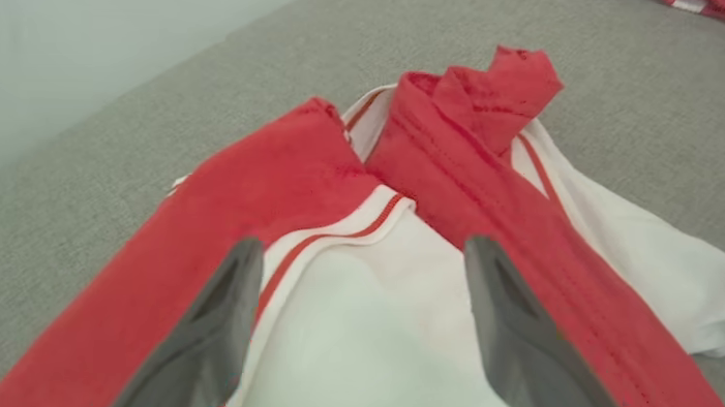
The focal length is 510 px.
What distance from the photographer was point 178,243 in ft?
0.533

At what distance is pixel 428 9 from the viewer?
342 mm

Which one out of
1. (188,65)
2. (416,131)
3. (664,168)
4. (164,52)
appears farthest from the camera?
(164,52)

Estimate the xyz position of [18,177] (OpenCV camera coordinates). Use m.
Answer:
(-0.192, -0.015, 0.276)

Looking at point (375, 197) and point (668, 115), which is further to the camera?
point (668, 115)

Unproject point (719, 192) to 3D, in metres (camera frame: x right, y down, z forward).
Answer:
(0.163, -0.005, 0.228)

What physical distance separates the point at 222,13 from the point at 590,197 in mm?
436

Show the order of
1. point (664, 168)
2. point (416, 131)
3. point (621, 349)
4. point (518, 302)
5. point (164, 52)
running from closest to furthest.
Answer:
1. point (518, 302)
2. point (621, 349)
3. point (416, 131)
4. point (664, 168)
5. point (164, 52)

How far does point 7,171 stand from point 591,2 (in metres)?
0.370

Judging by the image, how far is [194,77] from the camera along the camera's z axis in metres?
0.323

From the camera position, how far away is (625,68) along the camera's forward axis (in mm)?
283

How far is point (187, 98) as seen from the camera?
30.8cm

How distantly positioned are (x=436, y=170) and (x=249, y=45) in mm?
211

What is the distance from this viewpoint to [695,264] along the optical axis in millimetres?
180

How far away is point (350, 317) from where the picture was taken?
15.4 cm

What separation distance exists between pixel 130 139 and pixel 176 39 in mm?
250

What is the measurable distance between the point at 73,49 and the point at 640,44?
43.8 cm

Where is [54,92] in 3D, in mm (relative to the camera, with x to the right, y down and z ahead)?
(-273, -99, 443)

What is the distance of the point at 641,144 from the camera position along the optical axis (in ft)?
0.810

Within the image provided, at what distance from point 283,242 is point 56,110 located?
39.4 cm

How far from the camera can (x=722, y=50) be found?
29.2cm
